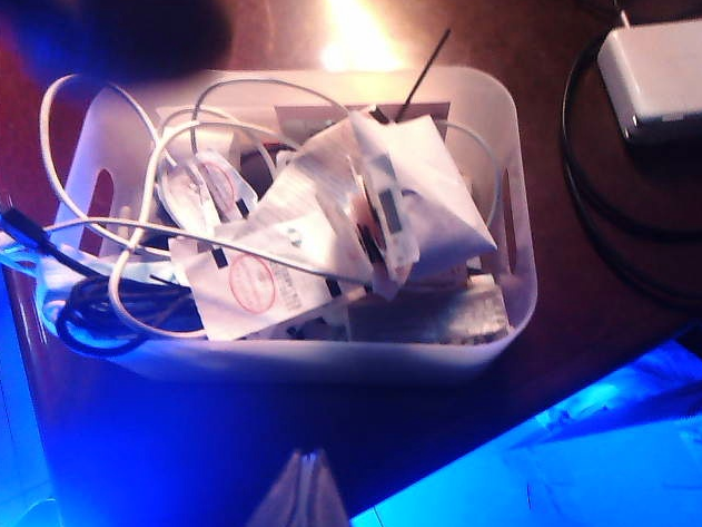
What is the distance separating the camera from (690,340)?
0.310 meters

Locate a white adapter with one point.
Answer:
[655,80]

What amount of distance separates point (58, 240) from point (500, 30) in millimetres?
337

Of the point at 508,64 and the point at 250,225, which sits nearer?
the point at 250,225

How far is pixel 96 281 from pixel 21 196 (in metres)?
0.176

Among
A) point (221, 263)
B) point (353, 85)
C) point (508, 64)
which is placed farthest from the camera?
point (508, 64)

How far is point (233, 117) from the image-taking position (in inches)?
11.72

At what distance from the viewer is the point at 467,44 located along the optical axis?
0.386m

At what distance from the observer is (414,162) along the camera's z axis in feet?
0.769

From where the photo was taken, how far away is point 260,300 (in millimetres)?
242

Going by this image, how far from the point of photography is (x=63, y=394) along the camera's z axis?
0.299 m

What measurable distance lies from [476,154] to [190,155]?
0.538 ft

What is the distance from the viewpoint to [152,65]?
0.395m

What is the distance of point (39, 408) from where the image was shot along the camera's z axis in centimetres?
29.7

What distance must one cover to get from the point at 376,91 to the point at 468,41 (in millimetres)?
152

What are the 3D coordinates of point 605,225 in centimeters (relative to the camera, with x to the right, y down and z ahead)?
(16.0, -2.4, 31.8)

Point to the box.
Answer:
(483, 353)

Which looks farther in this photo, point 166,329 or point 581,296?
point 581,296

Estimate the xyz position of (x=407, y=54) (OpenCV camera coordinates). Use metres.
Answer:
(0.043, -0.159, 0.386)
